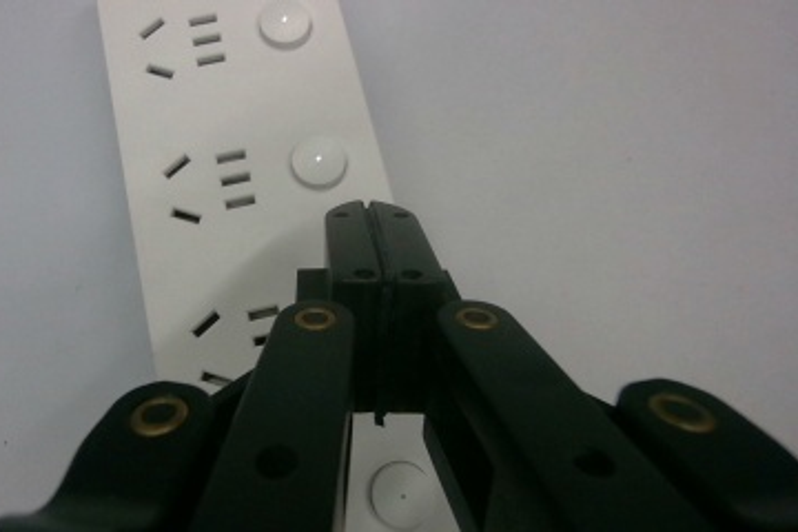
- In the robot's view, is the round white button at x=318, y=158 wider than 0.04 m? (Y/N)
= N.
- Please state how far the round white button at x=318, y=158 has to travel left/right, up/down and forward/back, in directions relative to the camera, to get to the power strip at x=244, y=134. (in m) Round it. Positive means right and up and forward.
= (-0.02, 0.01, 0.00)
